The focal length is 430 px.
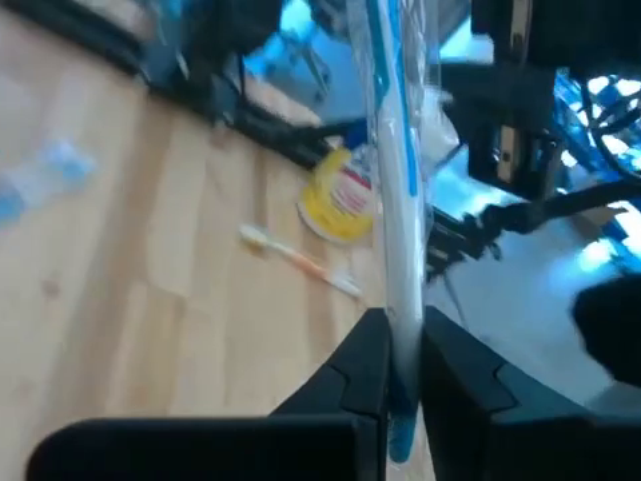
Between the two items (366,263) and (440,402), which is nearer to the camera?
(440,402)

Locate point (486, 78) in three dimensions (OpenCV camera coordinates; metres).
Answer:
(0.077, -0.075, 0.193)

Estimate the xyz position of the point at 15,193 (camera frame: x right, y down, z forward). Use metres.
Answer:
(-0.246, -0.038, 0.375)

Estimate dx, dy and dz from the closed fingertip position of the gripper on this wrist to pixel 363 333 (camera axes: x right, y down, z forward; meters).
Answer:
(-0.012, -0.001, -0.020)

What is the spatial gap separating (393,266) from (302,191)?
0.522 m

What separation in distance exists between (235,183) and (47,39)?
254mm

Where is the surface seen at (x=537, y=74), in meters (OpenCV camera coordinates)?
(0.101, -0.077, 0.191)

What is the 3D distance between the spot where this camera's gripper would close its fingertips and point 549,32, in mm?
170

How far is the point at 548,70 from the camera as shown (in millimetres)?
198

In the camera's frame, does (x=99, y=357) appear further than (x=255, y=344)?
No

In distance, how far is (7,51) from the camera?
46.8 centimetres

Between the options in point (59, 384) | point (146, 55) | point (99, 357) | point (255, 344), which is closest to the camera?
point (59, 384)

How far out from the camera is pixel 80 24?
54.0 cm

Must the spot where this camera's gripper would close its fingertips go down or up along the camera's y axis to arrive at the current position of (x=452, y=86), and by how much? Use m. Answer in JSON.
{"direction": "up", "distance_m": 0.091}

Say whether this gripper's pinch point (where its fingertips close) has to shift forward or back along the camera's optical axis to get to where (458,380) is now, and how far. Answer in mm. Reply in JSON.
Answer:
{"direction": "back", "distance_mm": 41}

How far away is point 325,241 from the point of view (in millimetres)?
599

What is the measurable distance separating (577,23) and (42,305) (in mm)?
381

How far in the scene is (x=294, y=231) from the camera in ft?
1.868

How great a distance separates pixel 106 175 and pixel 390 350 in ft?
1.417

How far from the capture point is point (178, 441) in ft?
0.118

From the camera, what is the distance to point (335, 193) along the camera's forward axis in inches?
21.87

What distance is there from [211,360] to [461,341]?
340 millimetres

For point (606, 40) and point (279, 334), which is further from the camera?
point (279, 334)

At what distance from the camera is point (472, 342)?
0.081 m

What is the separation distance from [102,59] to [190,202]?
8.66 inches

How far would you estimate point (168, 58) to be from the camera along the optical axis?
56.7 cm

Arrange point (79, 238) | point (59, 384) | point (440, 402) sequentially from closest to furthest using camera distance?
point (440, 402)
point (59, 384)
point (79, 238)
